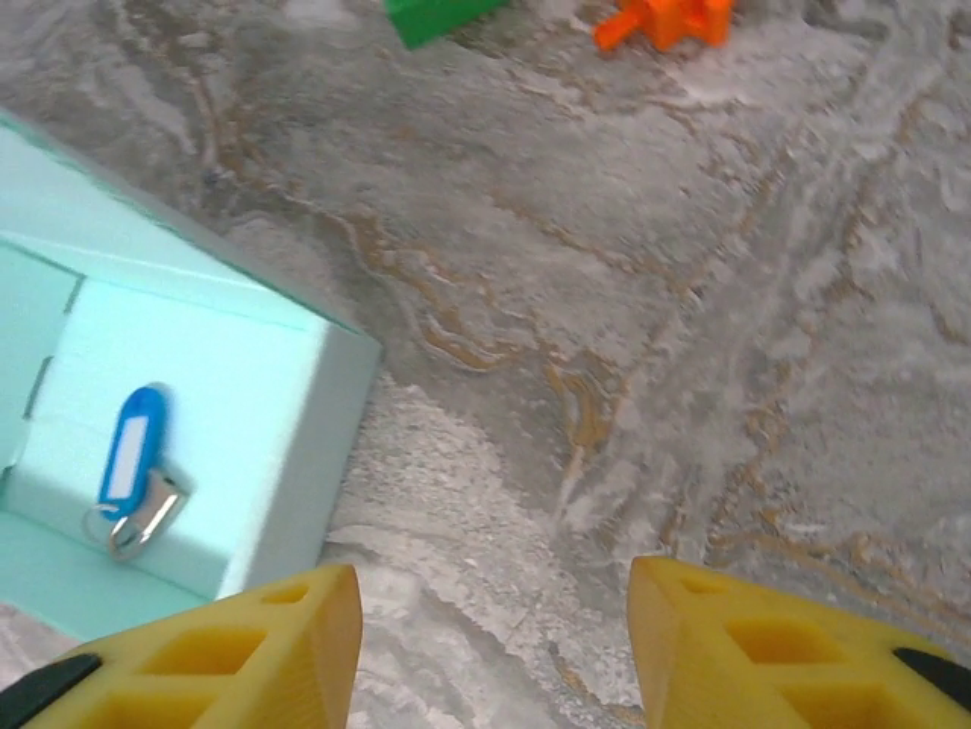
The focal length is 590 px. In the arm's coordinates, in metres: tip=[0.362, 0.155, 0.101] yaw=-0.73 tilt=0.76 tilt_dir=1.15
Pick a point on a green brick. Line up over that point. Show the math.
Green brick: pixel (419, 22)
Going straight down, the gripper lands at: (575, 562)
Offset right in the picture: about -0.043 m
Offset up in the picture: about 0.190 m
Picture right, in the arm's axes = (cos(yaw), sin(yaw)) = (cos(-0.73), sin(-0.73)) = (0.745, -0.667)
Picture up, in the arm's axes = (-sin(yaw), cos(yaw)) = (0.667, 0.745)
Move = offset right * picture right + offset up * picture up = -0.043 * (0.745, -0.667) + 0.190 * (0.667, 0.745) = (0.095, 0.170) m
Goal = tip + move = (0.362, 0.155) + (0.095, 0.170) = (0.457, 0.325) m
Distance to move = sqrt(0.095^2 + 0.170^2) = 0.195 m
Lined up before the move (within 0.02 m)? 0.195 >= 0.02, so no
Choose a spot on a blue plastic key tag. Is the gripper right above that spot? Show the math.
Blue plastic key tag: pixel (137, 444)
Going straight down, the gripper lands at: (575, 562)
Offset right in the picture: about -0.154 m
Offset up in the picture: about 0.042 m
Picture right, in the arm's axes = (cos(yaw), sin(yaw)) = (cos(-0.73), sin(-0.73)) = (0.745, -0.667)
Picture up, in the arm's axes = (-sin(yaw), cos(yaw)) = (0.667, 0.745)
Move = offset right * picture right + offset up * picture up = -0.154 * (0.745, -0.667) + 0.042 * (0.667, 0.745) = (-0.087, 0.134) m
Goal = tip + move = (0.362, 0.155) + (-0.087, 0.134) = (0.275, 0.289) m
Distance to move = sqrt((-0.087)^2 + 0.134^2) = 0.160 m
Lined up (within 0.02 m)? 0.160 >= 0.02, so no
